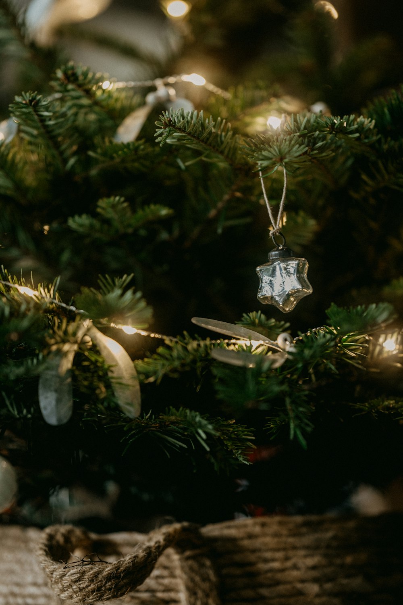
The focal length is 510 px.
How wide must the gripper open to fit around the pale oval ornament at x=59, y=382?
2.1 cm
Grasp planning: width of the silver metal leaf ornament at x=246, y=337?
2.6 cm
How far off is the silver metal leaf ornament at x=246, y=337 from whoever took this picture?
36.2 cm
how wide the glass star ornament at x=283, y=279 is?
3.7 cm
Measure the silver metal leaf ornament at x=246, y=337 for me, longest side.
7.0 cm
